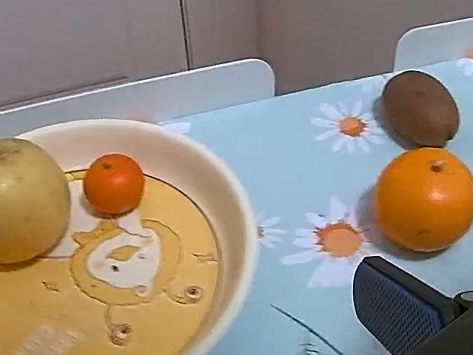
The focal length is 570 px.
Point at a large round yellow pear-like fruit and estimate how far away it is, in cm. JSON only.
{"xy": [5, 190], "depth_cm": 28.7}
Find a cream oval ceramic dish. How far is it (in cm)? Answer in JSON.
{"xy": [105, 319], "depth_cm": 28.4}
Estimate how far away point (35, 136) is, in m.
0.360
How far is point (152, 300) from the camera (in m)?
0.291
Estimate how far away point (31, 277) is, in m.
0.309
